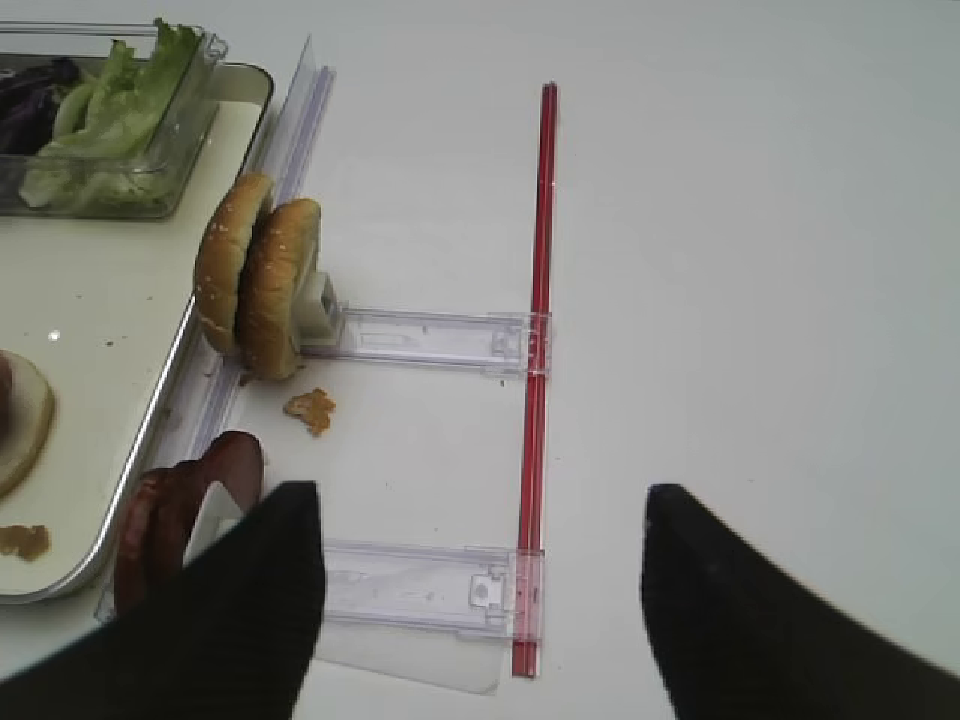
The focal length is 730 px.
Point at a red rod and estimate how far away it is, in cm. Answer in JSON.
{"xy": [534, 420], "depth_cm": 37.6}
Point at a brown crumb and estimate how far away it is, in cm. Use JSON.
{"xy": [311, 405], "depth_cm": 37.7}
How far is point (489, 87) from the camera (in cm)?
53.0
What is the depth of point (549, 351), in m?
0.399
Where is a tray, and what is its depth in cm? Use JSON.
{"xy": [105, 284], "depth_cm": 42.2}
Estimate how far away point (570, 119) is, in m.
0.511
